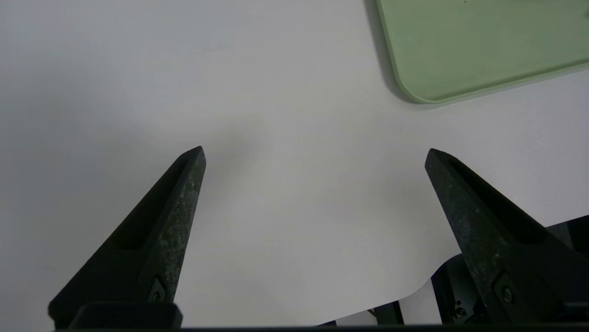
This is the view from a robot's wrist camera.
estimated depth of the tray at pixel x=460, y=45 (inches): 10.8
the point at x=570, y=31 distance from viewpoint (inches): 11.1
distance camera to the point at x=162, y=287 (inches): 3.2
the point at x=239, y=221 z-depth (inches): 10.2
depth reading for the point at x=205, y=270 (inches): 10.1
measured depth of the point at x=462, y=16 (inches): 10.8
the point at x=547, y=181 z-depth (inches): 11.1
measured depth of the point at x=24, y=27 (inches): 9.7
